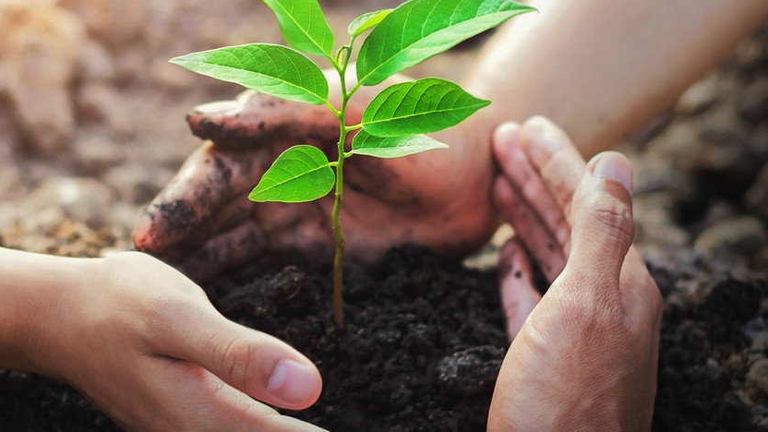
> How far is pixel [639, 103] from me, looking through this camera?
30.4 inches
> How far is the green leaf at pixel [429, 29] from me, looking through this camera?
20.6 inches
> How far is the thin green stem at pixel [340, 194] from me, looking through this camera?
21.9 inches
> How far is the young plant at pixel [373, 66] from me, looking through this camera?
21.0 inches
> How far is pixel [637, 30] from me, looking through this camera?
30.1 inches
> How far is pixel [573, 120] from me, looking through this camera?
29.9 inches
